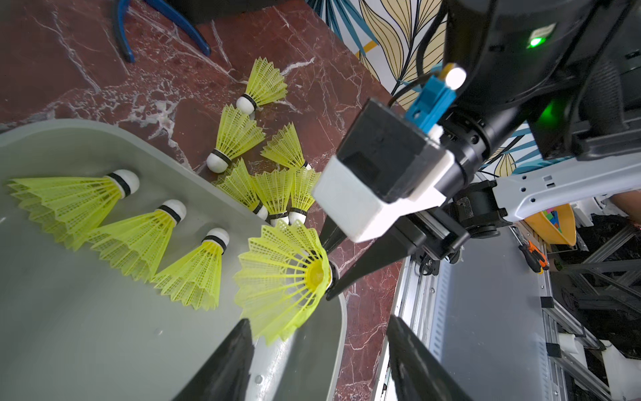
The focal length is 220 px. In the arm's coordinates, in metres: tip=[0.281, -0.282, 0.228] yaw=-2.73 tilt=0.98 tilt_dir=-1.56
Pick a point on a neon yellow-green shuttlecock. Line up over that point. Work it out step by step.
Neon yellow-green shuttlecock: pixel (197, 263)
Going straight down, the gripper lands at: (283, 320)
Gap right in the picture ≈ -0.044 m
Gap up in the picture ≈ 0.043 m
Picture right, in the arm's axes = (cos(yaw), sin(yaw)) = (cos(-2.73), sin(-2.73)) = (-0.916, -0.400)
Picture up, in the arm's axes = (-sin(yaw), cos(yaw)) = (0.400, -0.916)
Move = gap right × picture right + gap up × picture up = -0.044 × (-0.916, -0.400) + 0.043 × (0.400, -0.916) = (0.058, -0.022) m
Goal = tip + move = (0.281, -0.282) + (0.058, -0.022) = (0.339, -0.304) m
Distance to move = √(0.058² + (-0.022)²) = 0.062 m
Lined up to begin with (within 0.02 m)? 0.062 ≥ 0.02, so no
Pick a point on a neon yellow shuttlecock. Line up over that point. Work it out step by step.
Neon yellow shuttlecock: pixel (70, 204)
Going straight down, the gripper lands at: (283, 320)
Gap right in the picture ≈ -0.147 m
Gap up in the picture ≈ 0.081 m
Picture right, in the arm's axes = (cos(yaw), sin(yaw)) = (cos(-2.73), sin(-2.73)) = (-0.916, -0.400)
Picture up, in the arm's axes = (-sin(yaw), cos(yaw)) = (0.400, -0.916)
Move = gap right × picture right + gap up × picture up = -0.147 × (-0.916, -0.400) + 0.081 × (0.400, -0.916) = (0.167, -0.015) m
Goal = tip + move = (0.281, -0.282) + (0.167, -0.015) = (0.448, -0.297) m
Distance to move = √(0.167² + (-0.015)²) = 0.168 m
Lined up to begin with (within 0.02 m)? 0.168 ≥ 0.02, so no
